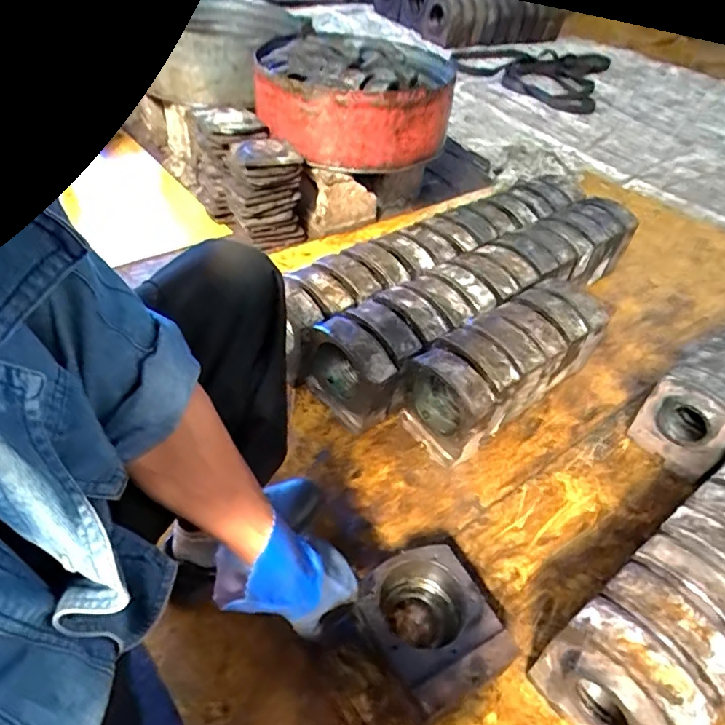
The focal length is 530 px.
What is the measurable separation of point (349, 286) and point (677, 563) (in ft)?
2.284

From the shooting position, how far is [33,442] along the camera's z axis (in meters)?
0.256

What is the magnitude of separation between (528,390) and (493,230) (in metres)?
0.388

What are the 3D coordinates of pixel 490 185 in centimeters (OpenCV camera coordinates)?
(36.9, -50.9, 153.4)

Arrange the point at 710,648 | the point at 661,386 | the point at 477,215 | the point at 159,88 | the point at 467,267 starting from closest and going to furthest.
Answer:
the point at 710,648
the point at 661,386
the point at 467,267
the point at 477,215
the point at 159,88

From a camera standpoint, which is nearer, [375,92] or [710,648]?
[710,648]

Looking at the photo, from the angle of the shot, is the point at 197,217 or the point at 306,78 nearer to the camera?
the point at 306,78

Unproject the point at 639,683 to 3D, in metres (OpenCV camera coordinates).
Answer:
(0.306, 0.354, 0.587)

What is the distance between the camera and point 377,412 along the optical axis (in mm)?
1033

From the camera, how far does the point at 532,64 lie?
5.195 feet

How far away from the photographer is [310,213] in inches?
58.64

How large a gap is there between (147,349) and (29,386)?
0.155m

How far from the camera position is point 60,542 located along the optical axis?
250mm

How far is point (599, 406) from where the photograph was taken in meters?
1.115

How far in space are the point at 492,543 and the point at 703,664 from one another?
1.095 feet

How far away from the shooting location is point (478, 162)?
5.395ft

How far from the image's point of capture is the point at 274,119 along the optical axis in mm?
1333

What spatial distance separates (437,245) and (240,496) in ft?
2.589

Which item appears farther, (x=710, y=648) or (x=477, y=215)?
(x=477, y=215)

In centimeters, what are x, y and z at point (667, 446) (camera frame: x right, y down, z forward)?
(57.5, 15.9, 100.3)

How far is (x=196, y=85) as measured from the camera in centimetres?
153.3

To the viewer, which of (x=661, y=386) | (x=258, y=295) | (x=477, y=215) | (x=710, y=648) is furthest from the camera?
(x=477, y=215)

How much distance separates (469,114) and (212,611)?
5.473 feet
